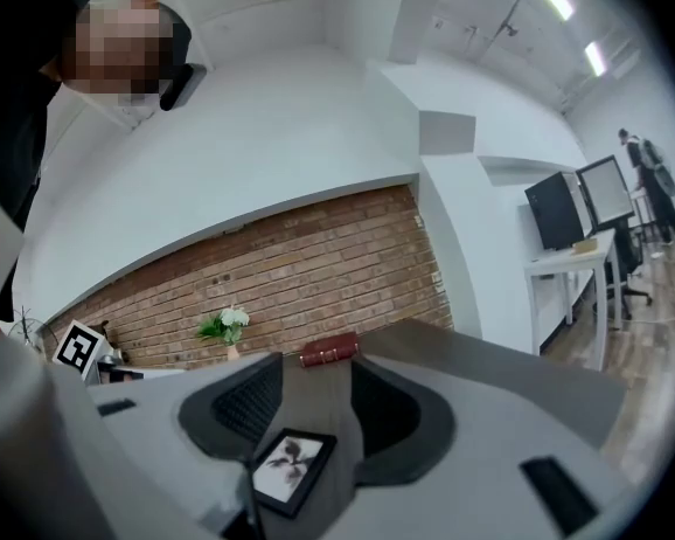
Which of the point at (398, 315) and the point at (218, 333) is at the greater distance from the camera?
the point at (398, 315)
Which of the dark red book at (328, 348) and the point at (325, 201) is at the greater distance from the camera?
the point at (325, 201)
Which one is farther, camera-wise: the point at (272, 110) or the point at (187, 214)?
the point at (272, 110)
